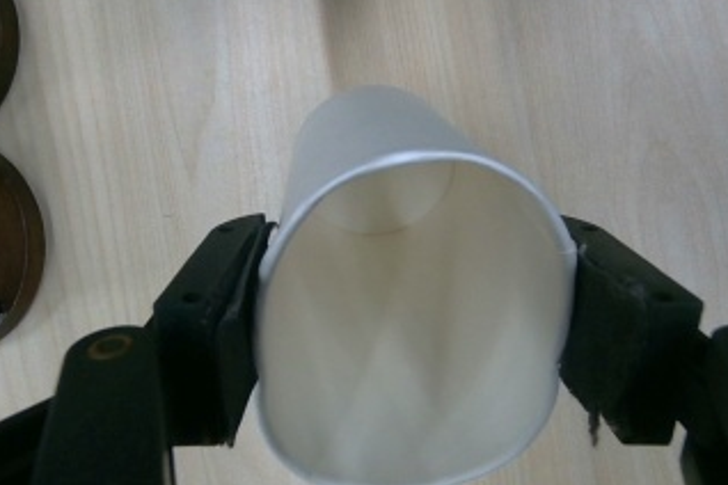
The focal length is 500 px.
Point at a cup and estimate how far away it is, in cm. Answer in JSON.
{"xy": [413, 298], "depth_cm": 13.8}
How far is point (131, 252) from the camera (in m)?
0.229
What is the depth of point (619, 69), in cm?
20.0
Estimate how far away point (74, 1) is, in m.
0.233
